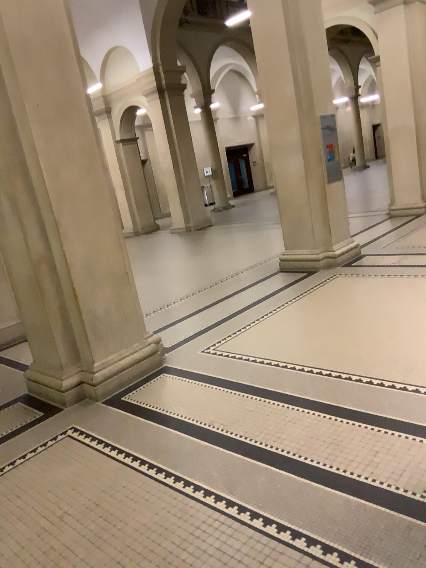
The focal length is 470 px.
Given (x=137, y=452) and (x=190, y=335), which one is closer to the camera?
(x=137, y=452)

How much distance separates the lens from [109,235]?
162 inches

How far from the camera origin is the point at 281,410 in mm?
3174

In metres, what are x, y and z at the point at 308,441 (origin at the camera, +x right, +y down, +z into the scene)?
(0.57, 0.96, 2.77)

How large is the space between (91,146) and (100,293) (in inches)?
48.4

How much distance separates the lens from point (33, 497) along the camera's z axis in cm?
275

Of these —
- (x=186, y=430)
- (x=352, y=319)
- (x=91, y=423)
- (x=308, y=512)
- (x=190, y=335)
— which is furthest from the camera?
(x=190, y=335)

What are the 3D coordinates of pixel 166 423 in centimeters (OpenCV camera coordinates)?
(-32, 102, 329)

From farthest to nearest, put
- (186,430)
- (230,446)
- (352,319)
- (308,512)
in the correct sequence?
(352,319) > (186,430) > (230,446) > (308,512)

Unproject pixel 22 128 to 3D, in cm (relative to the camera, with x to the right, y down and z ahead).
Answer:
(-145, -114, 359)

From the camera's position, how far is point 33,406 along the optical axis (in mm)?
4043

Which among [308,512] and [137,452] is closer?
[308,512]

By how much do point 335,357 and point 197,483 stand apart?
170 cm

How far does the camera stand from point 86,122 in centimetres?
388

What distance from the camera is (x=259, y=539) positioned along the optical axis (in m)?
2.13

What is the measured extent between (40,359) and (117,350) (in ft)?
2.20

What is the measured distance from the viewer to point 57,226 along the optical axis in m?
3.74

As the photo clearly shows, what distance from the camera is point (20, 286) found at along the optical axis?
4039mm

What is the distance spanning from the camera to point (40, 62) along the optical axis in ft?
11.7

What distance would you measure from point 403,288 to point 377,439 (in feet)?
8.73

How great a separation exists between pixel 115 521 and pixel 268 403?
130 cm

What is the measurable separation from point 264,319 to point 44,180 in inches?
101

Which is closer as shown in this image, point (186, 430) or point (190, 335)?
point (186, 430)
